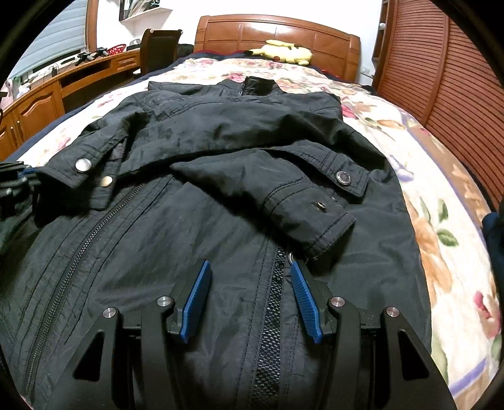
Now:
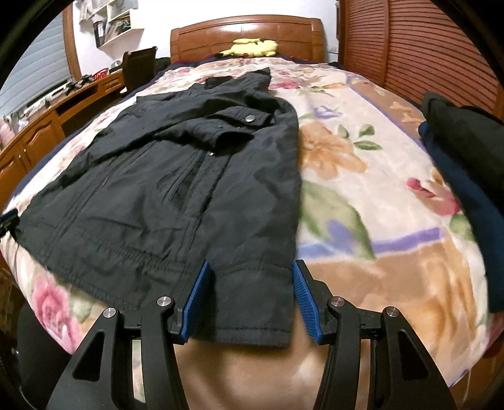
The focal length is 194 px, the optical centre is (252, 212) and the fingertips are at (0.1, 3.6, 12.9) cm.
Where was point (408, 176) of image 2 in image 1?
[476, 289]
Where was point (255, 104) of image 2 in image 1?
[347, 148]
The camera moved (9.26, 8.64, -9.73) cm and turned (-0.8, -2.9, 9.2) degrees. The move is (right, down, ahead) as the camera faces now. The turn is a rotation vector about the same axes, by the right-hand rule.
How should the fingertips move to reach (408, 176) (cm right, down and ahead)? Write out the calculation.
Match in image 1: (476, 289)
Lens distortion: too large to triangulate
Depth ~ 16.4 cm
Right of the camera ~ 17.6 cm
Down from the camera ~ -4.1 cm
From the fingertips = (right, down, depth) - fingertips = (17.6, -4.1, 16.4) - (0.1, 3.6, 12.9) = (17.5, -7.7, 3.5) cm
Is that point where the fingertips would close? no
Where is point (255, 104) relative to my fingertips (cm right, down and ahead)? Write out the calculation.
Match in image 1: (347, 148)
Lens distortion: too large to triangulate
Depth ~ 28.0 cm
Right of the camera ~ 0.4 cm
Down from the camera ~ -17.5 cm
From the fingertips = (right, down, depth) - fingertips = (0.4, -17.5, 28.0) - (0.1, 3.6, 12.9) = (0.3, -21.1, 15.1) cm
Is that point where the fingertips would close? no
